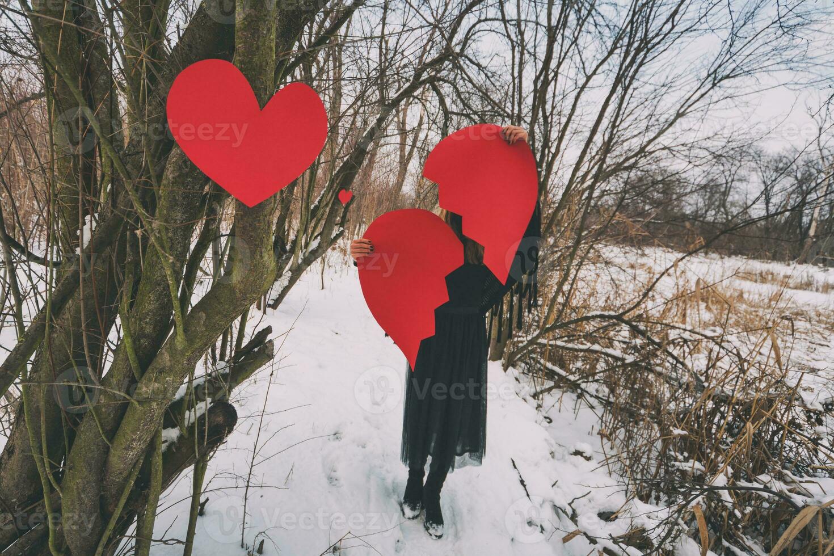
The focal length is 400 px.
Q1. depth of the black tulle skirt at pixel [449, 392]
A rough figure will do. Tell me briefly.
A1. The depth is 1.71 m.

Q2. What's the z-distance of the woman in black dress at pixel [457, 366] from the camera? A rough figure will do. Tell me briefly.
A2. Around 1.69 m.

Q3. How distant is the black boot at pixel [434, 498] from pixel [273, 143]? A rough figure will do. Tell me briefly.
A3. Roughly 1.64 m.

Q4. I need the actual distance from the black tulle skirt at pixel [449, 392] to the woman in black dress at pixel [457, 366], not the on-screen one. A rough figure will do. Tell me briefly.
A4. approx 0.12 m

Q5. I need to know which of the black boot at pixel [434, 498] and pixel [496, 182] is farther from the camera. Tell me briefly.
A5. the black boot at pixel [434, 498]

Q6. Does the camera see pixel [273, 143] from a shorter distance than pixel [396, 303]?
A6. yes

